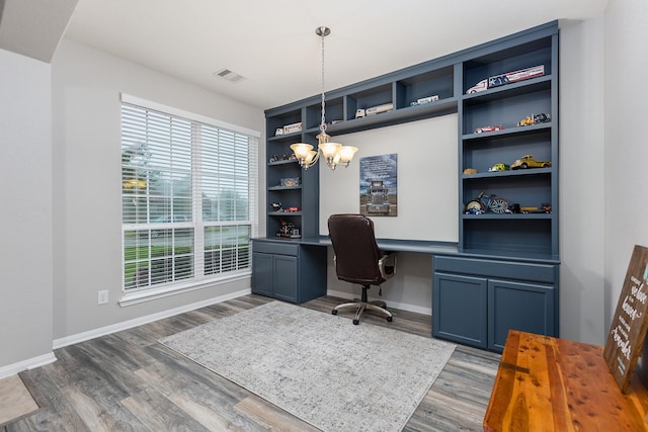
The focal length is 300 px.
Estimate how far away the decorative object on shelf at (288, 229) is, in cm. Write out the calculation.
Endpoints: (276, 235), (301, 235)
True size ≈ 37.4 cm
Size in pixels = 301 - 276 = 25 px
Depth = focal length × true size / size in pixels = 300 × 37.4 / 25 = 448.8 cm
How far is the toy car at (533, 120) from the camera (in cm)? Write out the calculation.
Endpoints: (517, 124), (551, 117)
True size ≈ 30.0 cm
Size in pixels = √((551 - 517)² + (124 - 117)²) = 35 px
Depth = focal length × true size / size in pixels = 300 × 30.0 / 35 = 257.1 cm
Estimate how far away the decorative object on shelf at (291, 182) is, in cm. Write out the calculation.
Endpoints: (280, 182), (301, 181)
True size ≈ 30.8 cm
Size in pixels = √((301 - 280)² + (182 - 181)²) = 21 px
Depth = focal length × true size / size in pixels = 300 × 30.8 / 21 = 440.0 cm
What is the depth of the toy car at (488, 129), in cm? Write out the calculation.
Endpoints: (473, 131), (504, 127)
True size ≈ 28.9 cm
Size in pixels = √((504 - 473)² + (131 - 127)²) = 31 px
Depth = focal length × true size / size in pixels = 300 × 28.9 / 31 = 279.7 cm
